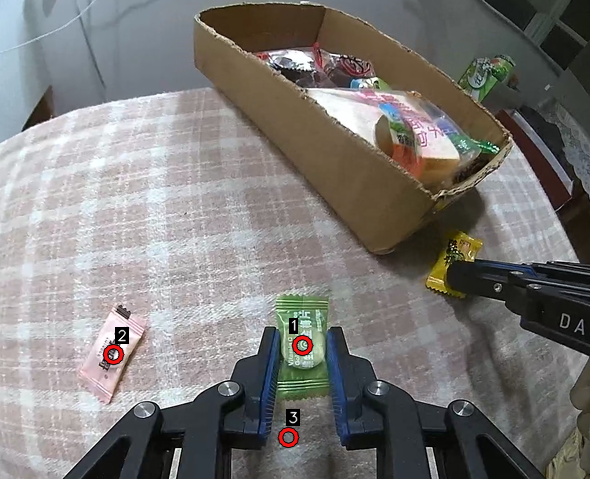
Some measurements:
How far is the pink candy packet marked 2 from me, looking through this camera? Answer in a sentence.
That's 10.6cm.
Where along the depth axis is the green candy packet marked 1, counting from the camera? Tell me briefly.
About 11.6cm from the camera.
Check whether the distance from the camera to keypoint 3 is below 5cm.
no
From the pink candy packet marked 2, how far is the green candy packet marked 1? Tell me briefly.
About 9.3cm.
